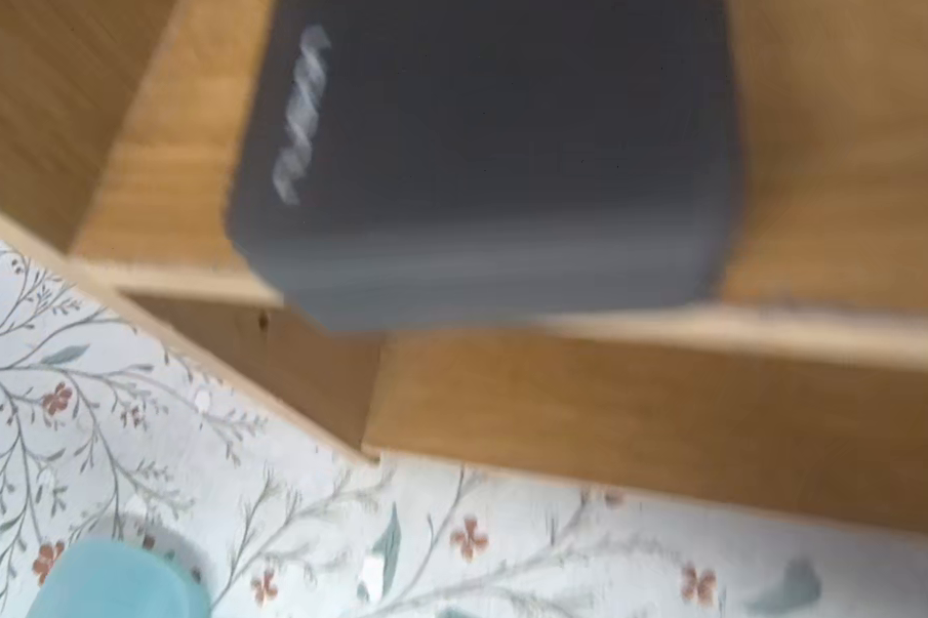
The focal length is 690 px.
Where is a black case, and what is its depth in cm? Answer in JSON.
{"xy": [487, 165], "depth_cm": 9.0}
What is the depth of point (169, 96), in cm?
15.0
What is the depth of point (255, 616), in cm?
28.6
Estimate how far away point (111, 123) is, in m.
0.15
